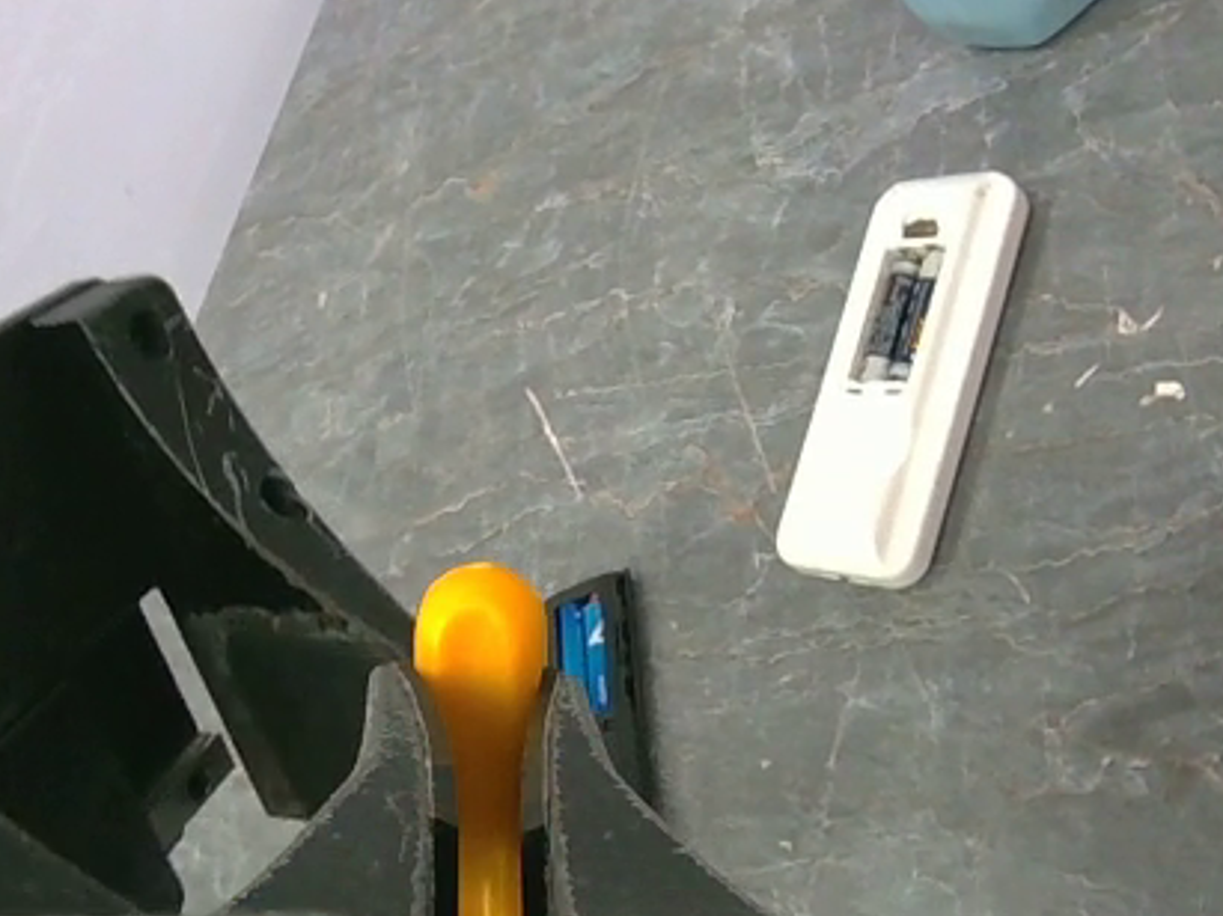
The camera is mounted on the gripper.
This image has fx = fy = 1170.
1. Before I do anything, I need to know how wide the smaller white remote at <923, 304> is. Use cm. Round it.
Approximately 5 cm.
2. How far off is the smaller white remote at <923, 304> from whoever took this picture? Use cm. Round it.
Estimated at 35 cm.
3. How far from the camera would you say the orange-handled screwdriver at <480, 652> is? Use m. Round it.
The depth is 0.14 m.
